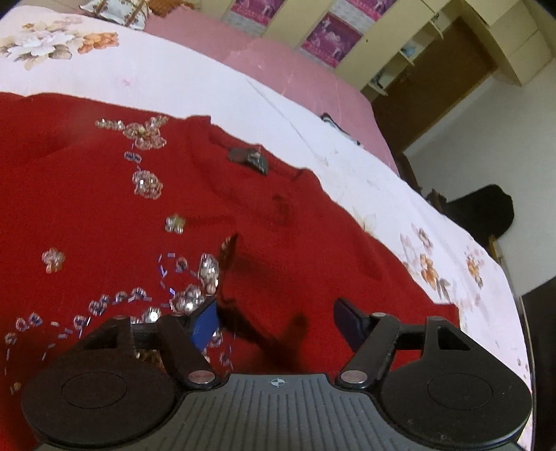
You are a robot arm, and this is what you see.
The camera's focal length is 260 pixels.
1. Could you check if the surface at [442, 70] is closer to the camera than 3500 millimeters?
Yes.
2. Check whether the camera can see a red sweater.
Yes.
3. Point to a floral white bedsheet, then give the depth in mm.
[434, 250], 384 millimeters
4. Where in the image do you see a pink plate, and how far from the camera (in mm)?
I can't find the pink plate in this picture.
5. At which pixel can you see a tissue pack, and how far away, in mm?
No tissue pack in view, so I can't say.
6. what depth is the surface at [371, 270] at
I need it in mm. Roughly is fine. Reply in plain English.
That's 239 millimeters.
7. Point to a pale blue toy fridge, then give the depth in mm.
I don't see a pale blue toy fridge.
